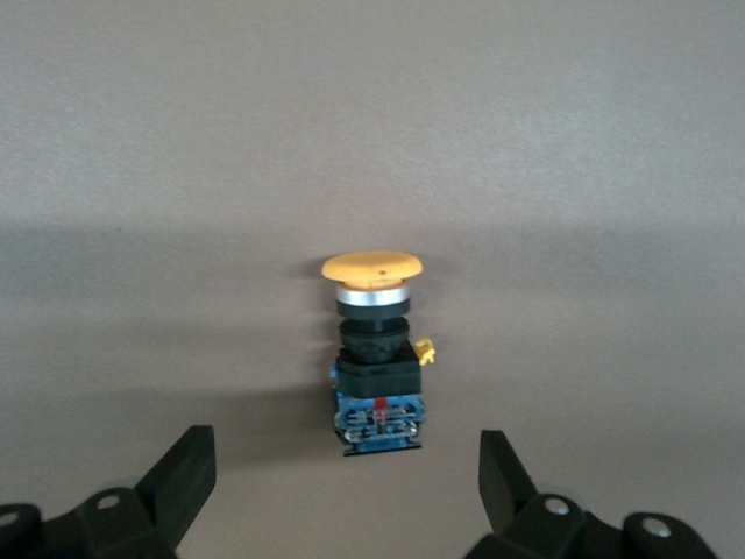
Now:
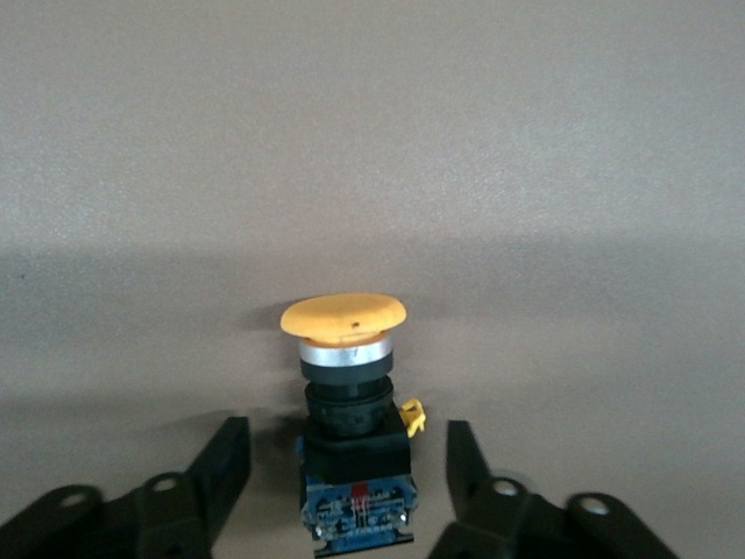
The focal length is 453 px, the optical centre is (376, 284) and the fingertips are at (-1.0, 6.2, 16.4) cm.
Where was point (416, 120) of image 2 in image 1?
[435, 108]
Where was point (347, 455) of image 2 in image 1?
[371, 376]
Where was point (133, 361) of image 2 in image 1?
[201, 300]
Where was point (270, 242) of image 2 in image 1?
[312, 208]
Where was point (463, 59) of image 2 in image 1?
[477, 57]
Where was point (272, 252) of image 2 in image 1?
[315, 216]
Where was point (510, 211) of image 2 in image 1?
[512, 187]
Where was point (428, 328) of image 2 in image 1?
[440, 283]
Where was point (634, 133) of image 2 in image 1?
[623, 123]
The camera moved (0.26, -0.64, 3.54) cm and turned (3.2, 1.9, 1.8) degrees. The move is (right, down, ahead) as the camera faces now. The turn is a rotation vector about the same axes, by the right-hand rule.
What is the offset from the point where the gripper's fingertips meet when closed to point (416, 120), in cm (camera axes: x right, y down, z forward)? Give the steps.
In image 1: (435, 108)
Lens distortion: small
Without the rotation = (435, 108) rotated by (-3.2, -1.9, -1.8) degrees = (414, 136)
Shift in y = 136 − 120 = 16 px
Pixels from centre = 136 − 284 = -148 px
Depth = (focal length × move down − pixels from centre × move ahead) ÷ shift = (453 × (-0.64) − (-148) × 3.54) ÷ 16 = (-289.92 − (-523.92)) ÷ 16 = 234 ÷ 16 = 14.6 cm
Right of the camera = (x − centre x) × depth ÷ focal length = (416 − 376) × 14.6 ÷ 453 = 1.3 cm
Down from the camera = (y − centre y) × depth ÷ focal length = (120 − 284) × 14.6 ÷ 453 = -5.3 cm
From the fingertips = (right, down, depth) − fingertips = (1.3, -5.3, 14.6) − (-1.0, 6.2, 16.4) = (2.3, -11.5, -1.8) cm
Would closing now pinch that exact spot? no
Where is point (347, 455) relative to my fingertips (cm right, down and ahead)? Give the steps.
In image 1: (371, 376)
Lens distortion: small
Without the rotation = (371, 376) rotated by (-3.2, -1.9, -1.8) degrees = (359, 403)
Shift in y = 403 − 455 = -52 px
Pixels from centre = 403 − 284 = 119 px
Depth = (focal length × move down − pixels from centre × move ahead) ÷ shift = (453 × (-0.64) − 119 × 3.54) ÷ (-52) = (-289.92 − 421.26) ÷ (-52) = -711.18 ÷ (-52) = 13.7 cm
Right of the camera = (x − centre x) × depth ÷ focal length = (347 − 376) × 13.7 ÷ 453 = -0.9 cm
Down from the camera = (y − centre y) × depth ÷ focal length = (455 − 284) × 13.7 ÷ 453 = 5.2 cm
From the fingertips = (right, down, depth) − fingertips = (-0.9, 5.2, 13.7) − (-1.0, 6.2, 16.4) = (0.1, -1.0, -2.7) cm
Would closing now pinch that exact spot? maybe
